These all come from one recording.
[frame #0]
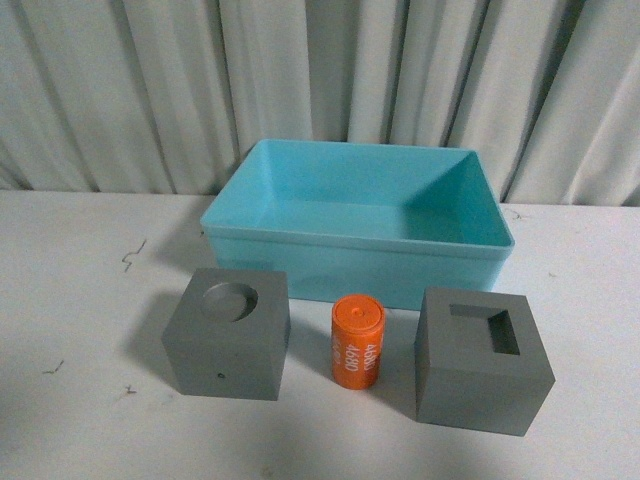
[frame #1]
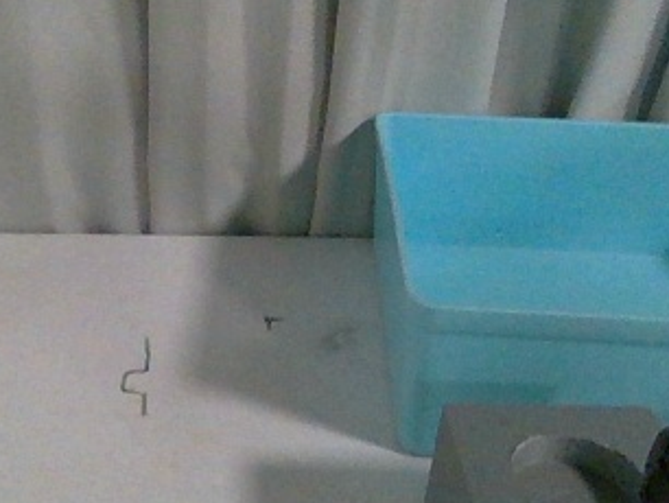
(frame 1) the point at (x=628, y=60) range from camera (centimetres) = 61.7
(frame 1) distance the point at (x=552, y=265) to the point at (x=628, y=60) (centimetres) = 14.7
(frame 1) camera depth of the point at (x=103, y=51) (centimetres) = 56.2
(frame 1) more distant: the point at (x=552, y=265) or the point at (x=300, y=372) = point at (x=552, y=265)
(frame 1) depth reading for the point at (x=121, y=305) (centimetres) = 56.6
